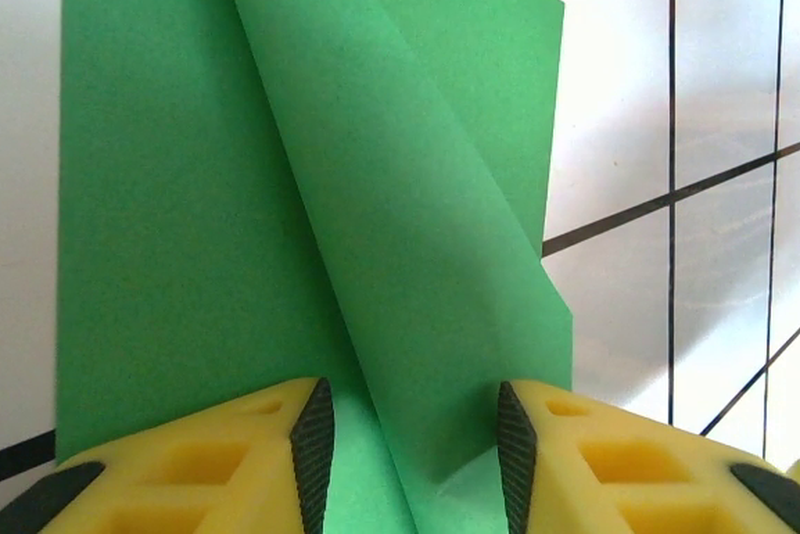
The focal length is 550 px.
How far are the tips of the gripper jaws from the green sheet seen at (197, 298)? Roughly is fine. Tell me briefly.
roughly 4 centimeters
